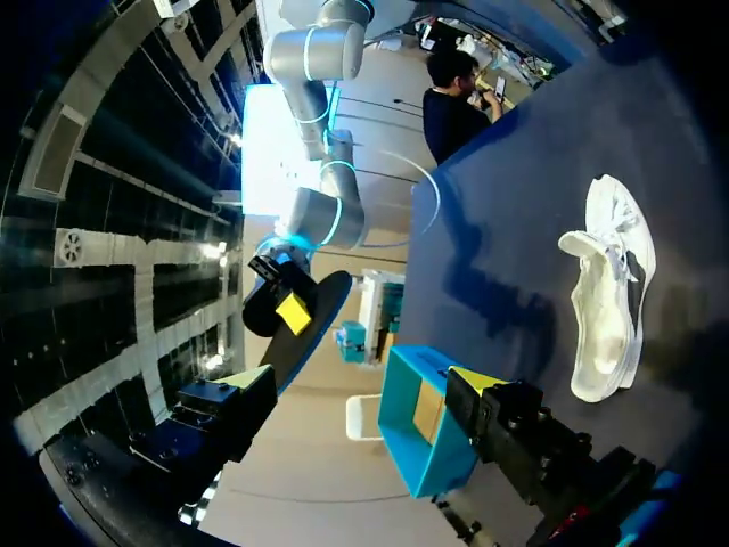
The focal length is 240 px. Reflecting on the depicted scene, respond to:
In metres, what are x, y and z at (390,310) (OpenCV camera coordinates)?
(0.235, 0.261, 2.010)

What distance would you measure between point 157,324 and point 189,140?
3687mm

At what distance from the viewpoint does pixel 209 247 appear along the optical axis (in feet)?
16.18

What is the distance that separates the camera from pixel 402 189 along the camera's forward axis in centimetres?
219.7

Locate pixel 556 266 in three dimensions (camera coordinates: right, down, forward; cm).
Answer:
(33.6, -2.3, 31.7)

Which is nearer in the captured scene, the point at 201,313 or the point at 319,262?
the point at 319,262

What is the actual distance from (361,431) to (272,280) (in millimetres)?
2110

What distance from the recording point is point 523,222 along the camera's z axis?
404 millimetres

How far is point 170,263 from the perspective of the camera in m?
3.68

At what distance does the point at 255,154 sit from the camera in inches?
57.31

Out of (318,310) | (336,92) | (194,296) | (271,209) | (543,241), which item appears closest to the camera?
(318,310)

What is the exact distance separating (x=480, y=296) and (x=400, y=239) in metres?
1.83

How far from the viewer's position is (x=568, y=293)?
28.5 cm

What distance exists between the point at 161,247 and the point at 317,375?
374.9 centimetres

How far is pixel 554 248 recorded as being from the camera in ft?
1.06

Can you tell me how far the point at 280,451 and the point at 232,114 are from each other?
21.390 ft

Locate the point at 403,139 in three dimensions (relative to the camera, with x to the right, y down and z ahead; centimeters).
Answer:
(41.0, -137.9, 206.8)

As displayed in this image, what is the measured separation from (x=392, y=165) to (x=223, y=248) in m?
5.19

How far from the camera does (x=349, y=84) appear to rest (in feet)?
6.05

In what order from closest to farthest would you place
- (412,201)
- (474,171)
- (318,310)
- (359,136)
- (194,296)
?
(318,310), (474,171), (412,201), (359,136), (194,296)

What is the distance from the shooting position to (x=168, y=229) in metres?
3.44

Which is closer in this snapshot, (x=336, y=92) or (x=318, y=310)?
(x=318, y=310)
